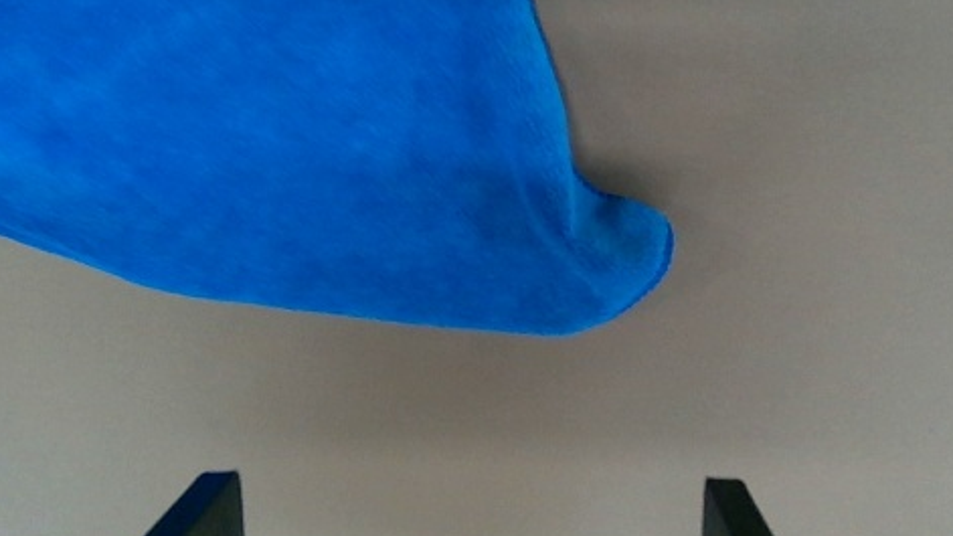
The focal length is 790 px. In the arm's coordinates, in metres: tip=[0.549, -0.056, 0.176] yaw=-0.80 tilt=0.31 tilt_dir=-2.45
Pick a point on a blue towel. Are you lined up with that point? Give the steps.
Blue towel: at (199, 55)
Going straight down, the gripper lands at: (510, 180)
Offset right in the image ≈ -0.120 m
Offset up in the image ≈ 0.052 m
Image right, in the arm's axes = (cos(yaw), sin(yaw)) = (cos(-0.80), sin(-0.80)) = (0.697, -0.717)
Image up, in the arm's axes = (-sin(yaw), cos(yaw)) = (0.717, 0.697)
Move = offset right × image right + offset up × image up = -0.120 × (0.697, -0.717) + 0.052 × (0.717, 0.697) = (-0.046, 0.122) m
New position = tip + move = (0.549, -0.056) + (-0.046, 0.122) = (0.503, 0.066) m
Distance to move = √((-0.046)² + 0.122²) = 0.130 m
Lined up (within 0.02 m)? 0.130 ≥ 0.02, so no
